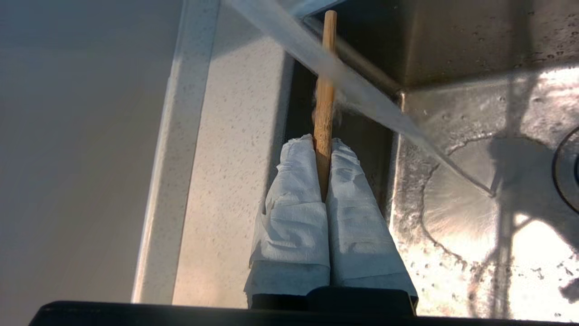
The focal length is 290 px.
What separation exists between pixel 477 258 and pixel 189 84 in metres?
0.416

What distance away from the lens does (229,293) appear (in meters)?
0.298

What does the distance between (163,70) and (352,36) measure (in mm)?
248

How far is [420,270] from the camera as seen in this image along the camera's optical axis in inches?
14.55

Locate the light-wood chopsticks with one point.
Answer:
[325,95]

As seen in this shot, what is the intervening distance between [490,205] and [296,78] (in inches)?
10.39

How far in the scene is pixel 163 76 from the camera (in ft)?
1.274

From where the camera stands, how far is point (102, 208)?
1.162ft

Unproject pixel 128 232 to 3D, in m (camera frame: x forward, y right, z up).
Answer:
(0.368, -0.207, -0.089)

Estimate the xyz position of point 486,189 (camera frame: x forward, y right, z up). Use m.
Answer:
(0.337, 0.228, -0.032)

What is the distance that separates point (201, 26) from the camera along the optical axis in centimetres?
40.3

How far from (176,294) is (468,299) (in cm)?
34.9

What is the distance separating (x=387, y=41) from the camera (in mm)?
322

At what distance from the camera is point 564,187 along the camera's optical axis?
293mm

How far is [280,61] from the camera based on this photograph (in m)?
0.301
